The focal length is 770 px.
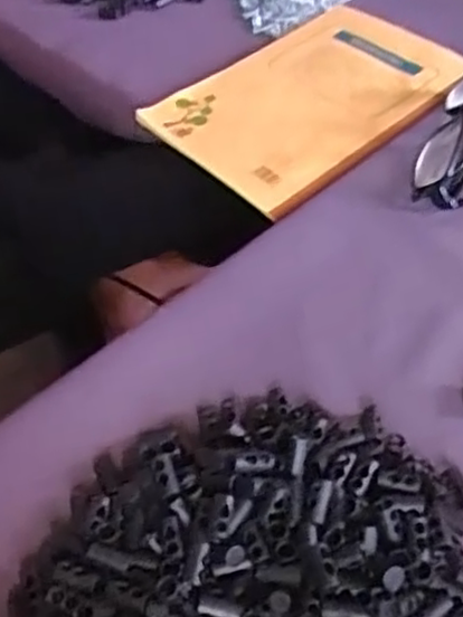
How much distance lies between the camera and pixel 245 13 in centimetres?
66.2

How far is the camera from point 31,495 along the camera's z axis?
1.178 ft

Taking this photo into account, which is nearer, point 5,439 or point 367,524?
point 367,524

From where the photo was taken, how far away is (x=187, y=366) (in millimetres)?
389

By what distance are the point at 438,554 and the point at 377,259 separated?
6.87 inches

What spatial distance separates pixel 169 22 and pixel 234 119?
176 mm

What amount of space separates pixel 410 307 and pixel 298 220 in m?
0.088

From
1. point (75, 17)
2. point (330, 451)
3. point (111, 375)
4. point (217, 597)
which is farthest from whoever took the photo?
point (75, 17)

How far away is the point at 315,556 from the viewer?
0.994ft

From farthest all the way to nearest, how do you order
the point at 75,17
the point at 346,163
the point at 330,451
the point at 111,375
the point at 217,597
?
1. the point at 75,17
2. the point at 346,163
3. the point at 111,375
4. the point at 330,451
5. the point at 217,597

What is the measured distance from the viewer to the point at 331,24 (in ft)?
2.038

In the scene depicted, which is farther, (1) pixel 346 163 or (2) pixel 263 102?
(2) pixel 263 102

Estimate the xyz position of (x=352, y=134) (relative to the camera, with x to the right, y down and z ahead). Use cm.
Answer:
(8.3, -11.9, 52.1)

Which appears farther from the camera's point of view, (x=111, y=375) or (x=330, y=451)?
(x=111, y=375)

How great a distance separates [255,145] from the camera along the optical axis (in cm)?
51.5

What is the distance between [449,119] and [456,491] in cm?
25.9

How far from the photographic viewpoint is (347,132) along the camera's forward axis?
1.714 feet

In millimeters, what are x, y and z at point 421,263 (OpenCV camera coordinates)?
(107, -26, 431)

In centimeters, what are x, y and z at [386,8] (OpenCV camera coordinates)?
(13.7, -26.5, 67.5)

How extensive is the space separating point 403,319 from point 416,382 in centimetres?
4.0

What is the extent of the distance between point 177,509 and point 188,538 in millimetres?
15

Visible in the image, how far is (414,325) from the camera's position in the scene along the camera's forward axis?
40.3 centimetres

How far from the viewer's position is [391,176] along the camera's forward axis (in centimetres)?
47.6
